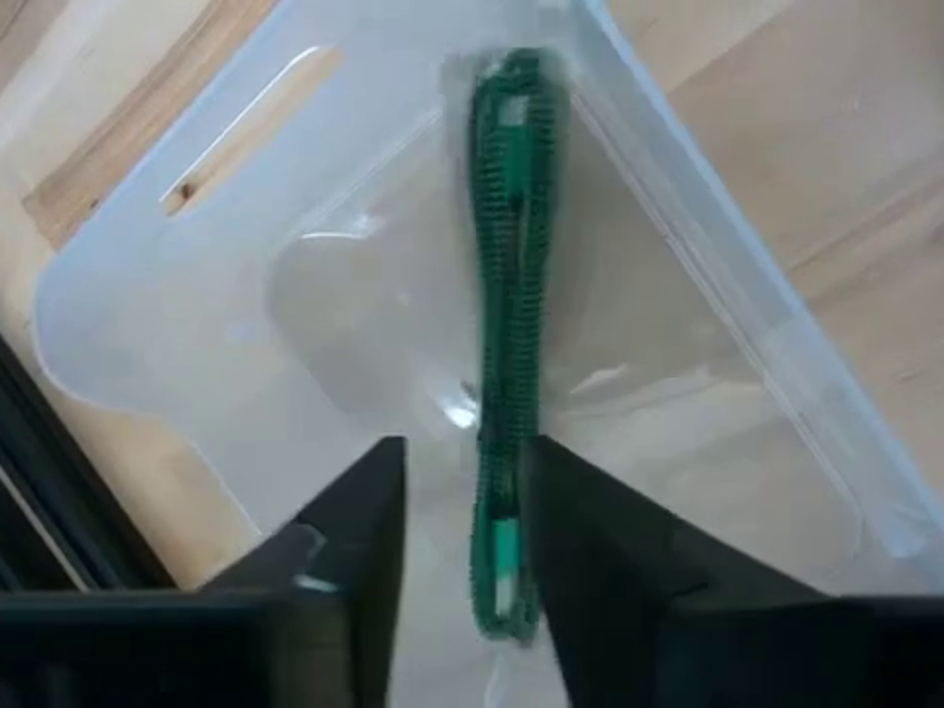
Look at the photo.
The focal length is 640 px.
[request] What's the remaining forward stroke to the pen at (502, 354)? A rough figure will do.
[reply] 8 centimeters
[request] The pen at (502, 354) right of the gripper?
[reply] yep
